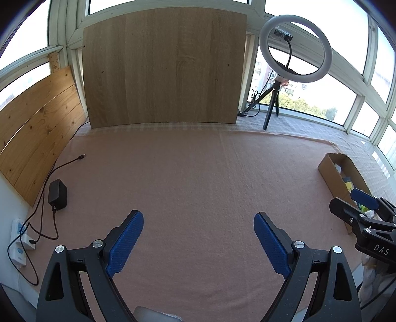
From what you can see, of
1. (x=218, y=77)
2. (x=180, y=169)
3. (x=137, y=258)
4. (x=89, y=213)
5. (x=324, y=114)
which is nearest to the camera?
(x=137, y=258)

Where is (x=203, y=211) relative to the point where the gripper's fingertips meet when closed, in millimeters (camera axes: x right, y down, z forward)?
(8, 47, 159)

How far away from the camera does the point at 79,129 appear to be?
0.46 meters

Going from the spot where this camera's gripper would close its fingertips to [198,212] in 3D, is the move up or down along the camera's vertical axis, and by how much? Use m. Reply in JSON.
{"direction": "down", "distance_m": 0.050}

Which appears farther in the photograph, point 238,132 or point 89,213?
point 238,132

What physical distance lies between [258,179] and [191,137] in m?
0.22

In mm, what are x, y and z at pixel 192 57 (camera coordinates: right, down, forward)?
(-20, -338, 371)

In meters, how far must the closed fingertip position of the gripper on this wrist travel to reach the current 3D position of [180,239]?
0.15

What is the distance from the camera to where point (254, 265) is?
21.7cm

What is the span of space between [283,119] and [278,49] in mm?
328

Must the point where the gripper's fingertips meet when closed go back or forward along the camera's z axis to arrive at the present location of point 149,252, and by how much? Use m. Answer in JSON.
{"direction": "forward", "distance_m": 0.095}

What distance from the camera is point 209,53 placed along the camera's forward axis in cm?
36.6

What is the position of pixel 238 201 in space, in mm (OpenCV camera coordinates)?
(83, 69, 308)

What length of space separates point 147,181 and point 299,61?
75.9cm

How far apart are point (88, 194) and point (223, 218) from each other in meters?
0.31

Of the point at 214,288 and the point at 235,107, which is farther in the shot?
the point at 235,107

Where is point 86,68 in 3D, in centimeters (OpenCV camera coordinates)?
(-38.9, -34.6, 32.8)

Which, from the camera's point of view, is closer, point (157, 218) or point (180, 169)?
point (157, 218)

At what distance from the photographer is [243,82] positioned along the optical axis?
0.51 metres

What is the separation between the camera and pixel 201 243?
24.6 centimetres

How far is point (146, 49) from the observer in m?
0.34

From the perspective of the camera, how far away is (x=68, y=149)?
0.38 metres

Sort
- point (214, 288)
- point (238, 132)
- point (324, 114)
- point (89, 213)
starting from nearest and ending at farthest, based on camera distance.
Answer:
point (214, 288) < point (89, 213) < point (238, 132) < point (324, 114)

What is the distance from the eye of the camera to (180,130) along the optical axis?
0.47 m

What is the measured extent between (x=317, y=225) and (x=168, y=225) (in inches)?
13.41

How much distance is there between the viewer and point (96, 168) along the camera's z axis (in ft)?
1.11

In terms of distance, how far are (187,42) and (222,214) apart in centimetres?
47.6
